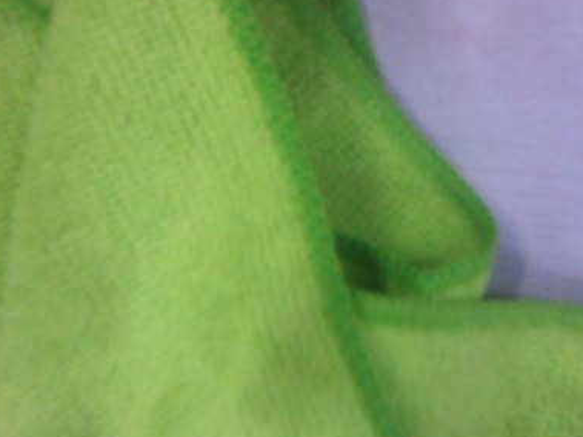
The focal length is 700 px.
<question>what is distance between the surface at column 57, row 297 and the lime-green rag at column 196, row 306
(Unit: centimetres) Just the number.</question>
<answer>2.7</answer>
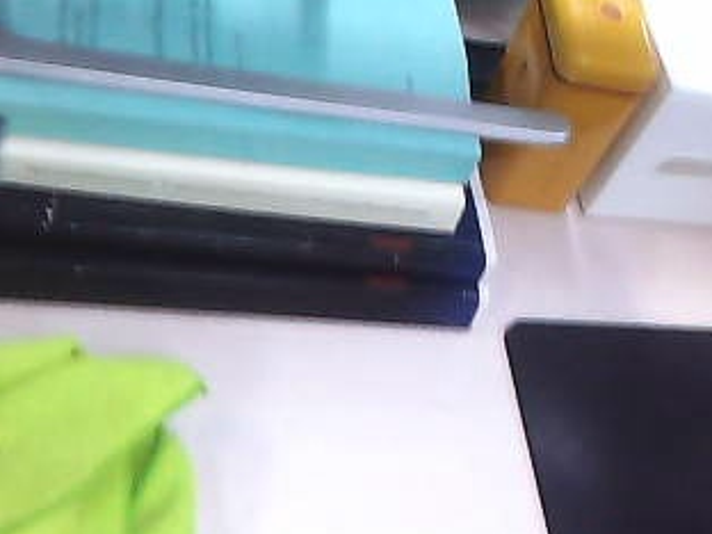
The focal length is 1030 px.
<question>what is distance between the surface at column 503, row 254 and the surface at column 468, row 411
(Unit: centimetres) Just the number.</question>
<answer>11.9</answer>
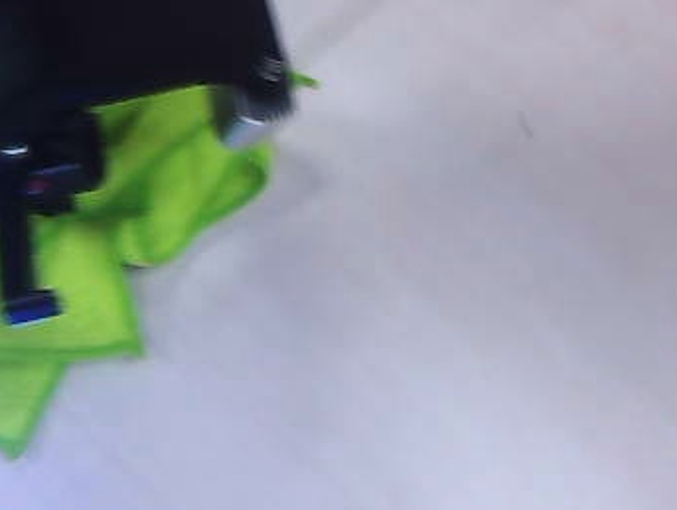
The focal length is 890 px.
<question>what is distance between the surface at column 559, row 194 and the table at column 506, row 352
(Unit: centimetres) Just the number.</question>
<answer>8.1</answer>
